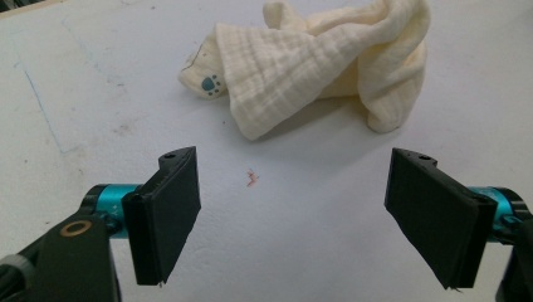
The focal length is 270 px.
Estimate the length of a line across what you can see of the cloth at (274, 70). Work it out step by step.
Real size ≈ 17.3 cm
Endpoints: (181, 70), (424, 70)
Size in the image = 424 - 181 = 243 px
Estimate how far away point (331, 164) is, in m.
0.18
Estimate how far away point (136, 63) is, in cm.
25.5
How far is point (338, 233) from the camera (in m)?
0.15
